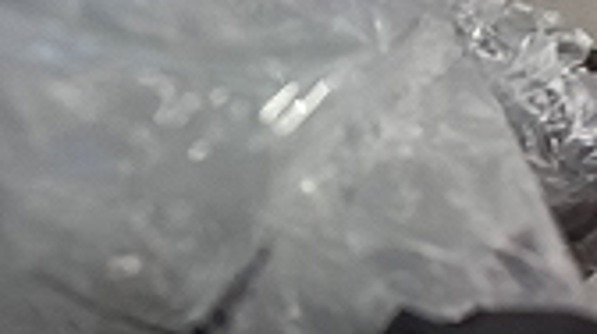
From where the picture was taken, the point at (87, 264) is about 5.2 inches away.
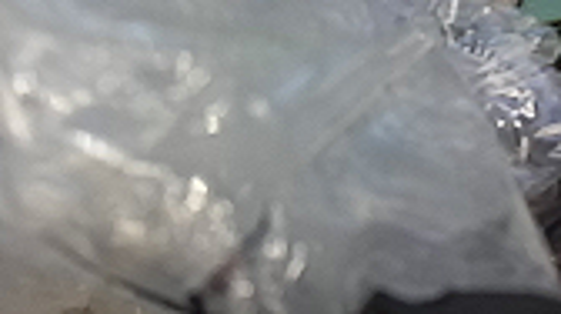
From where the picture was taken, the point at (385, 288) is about 3.3 inches away.
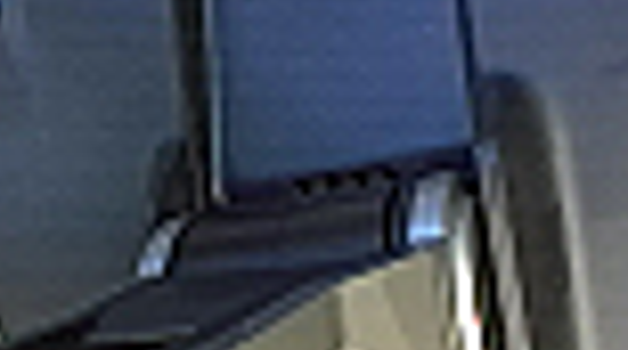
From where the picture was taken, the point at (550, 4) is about 15.6 inches away.
